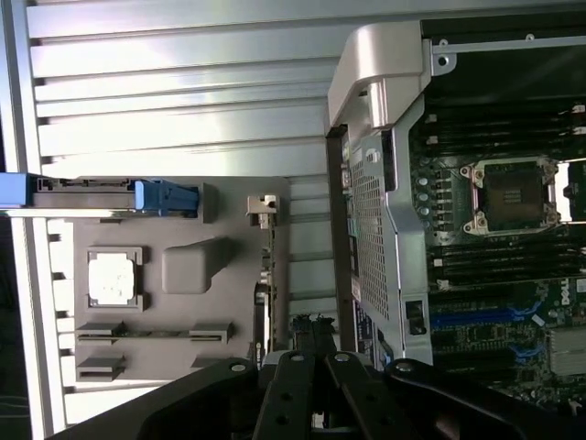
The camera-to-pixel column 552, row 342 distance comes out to 35 cm.
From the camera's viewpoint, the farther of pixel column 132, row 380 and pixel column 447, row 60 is pixel column 132, row 380.
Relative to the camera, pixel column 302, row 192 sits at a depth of 37 cm.
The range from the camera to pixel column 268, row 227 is 29 cm.
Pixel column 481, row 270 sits 35 cm from the camera.
